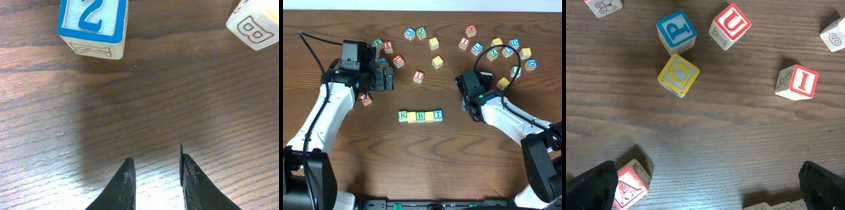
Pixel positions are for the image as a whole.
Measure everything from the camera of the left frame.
Measured in 3D, the distance from the yellow-topped cube located at column 269, row 20 to the spot at column 185, row 133 is 0.08 m.
As far as I can tell, the yellow-topped cube located at column 269, row 20 is 0.10 m from the camera.
The depth of the spot at column 185, row 133 is 0.12 m.
Along the camera's viewing axis, the spot at column 105, row 124 is 0.12 m out.
